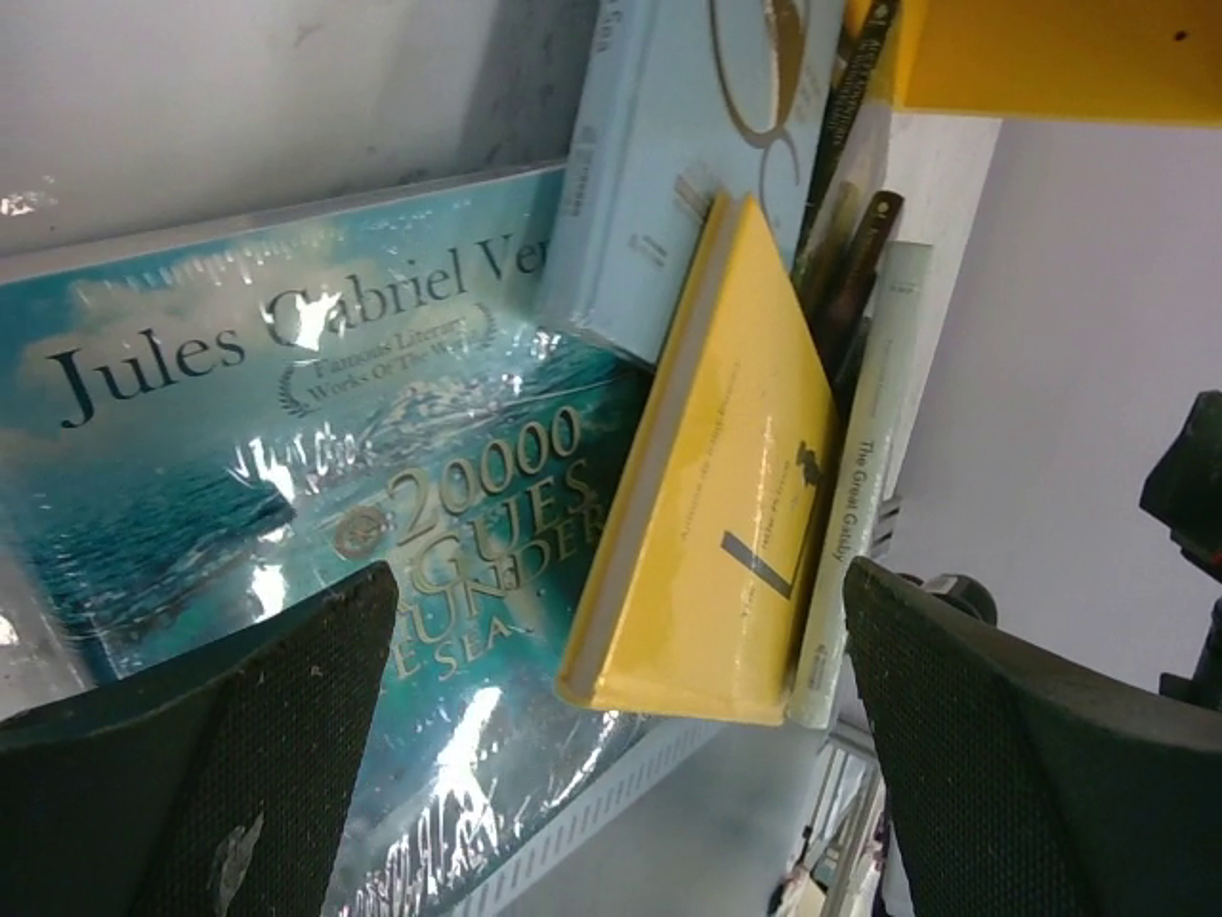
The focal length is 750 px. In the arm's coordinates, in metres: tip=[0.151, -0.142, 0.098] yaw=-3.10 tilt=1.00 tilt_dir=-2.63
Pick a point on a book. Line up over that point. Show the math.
Book: pixel (694, 600)
Going straight down, the gripper lands at: (424, 476)
Gap right in the picture ~ 0.062 m
Gap up in the picture ~ -0.060 m
Picture right, in the arm's axes = (cos(yaw), sin(yaw)) = (cos(-3.10), sin(-3.10)) = (-0.999, -0.042)
Picture up, in the arm's axes = (-sin(yaw), cos(yaw)) = (0.042, -0.999)
Move = gap right * picture right + gap up * picture up = 0.062 * (-0.999, -0.042) + (-0.060) * (0.042, -0.999) = (-0.064, 0.057) m
Goal = tip + move = (0.151, -0.142) + (-0.064, 0.057) = (0.087, -0.085) m
Length of the move = sqrt((-0.064)**2 + 0.057**2) = 0.086 m
Lined up already (within 0.02 m)? 0.086 >= 0.02, so no
